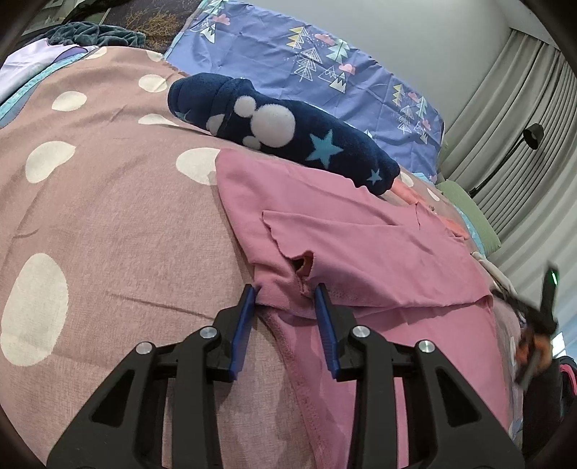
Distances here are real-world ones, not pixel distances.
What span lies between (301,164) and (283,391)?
27.9cm

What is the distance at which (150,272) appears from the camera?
0.104m

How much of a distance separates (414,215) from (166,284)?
1.180 feet

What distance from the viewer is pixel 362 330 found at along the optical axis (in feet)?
0.254

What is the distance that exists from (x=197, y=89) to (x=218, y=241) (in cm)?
22.8

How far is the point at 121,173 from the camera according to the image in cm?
14.1

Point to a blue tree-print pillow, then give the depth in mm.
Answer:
[306, 61], 713 mm

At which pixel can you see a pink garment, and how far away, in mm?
[360,245], 172 mm

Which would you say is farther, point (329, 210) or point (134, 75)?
point (134, 75)

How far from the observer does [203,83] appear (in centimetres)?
22.9

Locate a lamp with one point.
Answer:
(533, 135)

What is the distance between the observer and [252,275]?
0.134 metres

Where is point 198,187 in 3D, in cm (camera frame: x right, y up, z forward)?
(-7.0, 3.7, 16.5)

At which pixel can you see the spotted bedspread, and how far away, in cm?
(108, 216), 11.2 cm

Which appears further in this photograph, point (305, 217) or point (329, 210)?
point (329, 210)

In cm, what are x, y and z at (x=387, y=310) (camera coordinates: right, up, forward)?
(8.3, -6.3, 16.3)

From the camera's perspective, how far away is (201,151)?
0.668 feet

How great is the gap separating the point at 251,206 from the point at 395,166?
0.278m

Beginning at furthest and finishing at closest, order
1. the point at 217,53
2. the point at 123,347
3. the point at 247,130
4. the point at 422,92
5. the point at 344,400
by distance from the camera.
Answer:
the point at 422,92
the point at 217,53
the point at 247,130
the point at 344,400
the point at 123,347

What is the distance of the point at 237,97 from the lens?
0.798 feet

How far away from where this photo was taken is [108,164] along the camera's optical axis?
0.142 m
